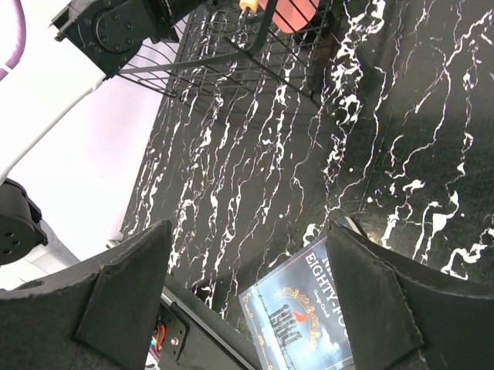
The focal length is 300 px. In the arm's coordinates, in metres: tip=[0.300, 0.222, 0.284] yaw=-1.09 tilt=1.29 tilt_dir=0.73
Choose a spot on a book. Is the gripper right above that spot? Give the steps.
Book: at (292, 311)
Spot straight below the gripper: (404, 262)
Gap right in the image ~ -0.143 m
Gap up in the image ~ -0.056 m
Image right, in the arm's axes = (cos(yaw), sin(yaw)) = (cos(-1.09), sin(-1.09)) = (0.462, -0.887)
Image up, in the arm's axes = (-sin(yaw), cos(yaw)) = (0.887, 0.462)
Move = gap right * image right + gap up * image up = -0.143 * (0.462, -0.887) + (-0.056) * (0.887, 0.462) = (-0.116, 0.101) m
New position = tip + move = (0.300, 0.222) + (-0.116, 0.101) = (0.184, 0.323) m
Distance to move = sqrt((-0.116)**2 + 0.101**2) = 0.154 m
Lined up (within 0.02 m)? 0.154 >= 0.02, so no
